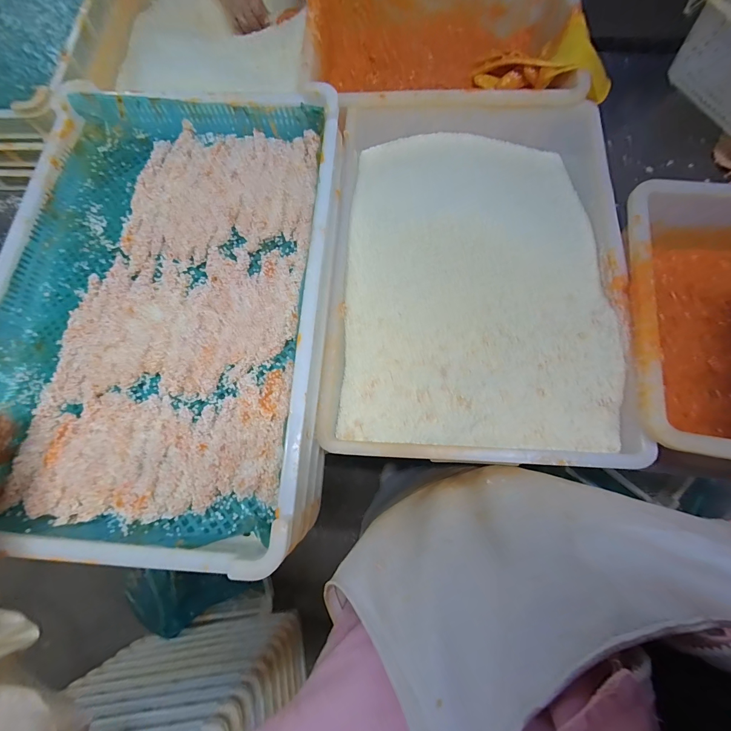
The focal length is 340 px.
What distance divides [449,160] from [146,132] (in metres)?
0.48

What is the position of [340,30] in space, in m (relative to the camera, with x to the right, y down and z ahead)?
(-0.054, -0.744, 0.765)

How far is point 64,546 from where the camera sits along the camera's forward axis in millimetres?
328

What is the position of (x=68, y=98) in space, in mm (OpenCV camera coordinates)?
(-413, -371, 479)

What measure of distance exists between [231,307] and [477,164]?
0.49 metres

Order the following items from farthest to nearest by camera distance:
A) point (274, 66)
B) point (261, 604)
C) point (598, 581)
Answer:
point (261, 604) > point (274, 66) > point (598, 581)

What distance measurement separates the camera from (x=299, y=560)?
1.31 meters

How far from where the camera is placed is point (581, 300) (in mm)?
504

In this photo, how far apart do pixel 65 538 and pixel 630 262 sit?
0.75m

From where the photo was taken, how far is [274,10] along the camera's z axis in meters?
0.76

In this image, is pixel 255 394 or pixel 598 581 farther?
pixel 255 394

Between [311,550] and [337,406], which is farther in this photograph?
[311,550]

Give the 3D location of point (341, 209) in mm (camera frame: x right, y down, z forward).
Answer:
(-36, -235, 519)

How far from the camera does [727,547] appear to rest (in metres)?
0.22

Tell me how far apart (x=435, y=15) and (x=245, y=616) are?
179.1 cm

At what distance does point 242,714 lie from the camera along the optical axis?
752mm

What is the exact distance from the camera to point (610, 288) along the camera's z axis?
0.49 meters

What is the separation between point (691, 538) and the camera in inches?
9.18

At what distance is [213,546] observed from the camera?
13.43 inches

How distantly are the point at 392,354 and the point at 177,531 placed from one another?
363 mm

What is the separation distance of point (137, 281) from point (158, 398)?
0.16 metres

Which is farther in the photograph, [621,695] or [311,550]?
[311,550]

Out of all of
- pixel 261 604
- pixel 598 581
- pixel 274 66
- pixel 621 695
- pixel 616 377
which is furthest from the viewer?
pixel 261 604
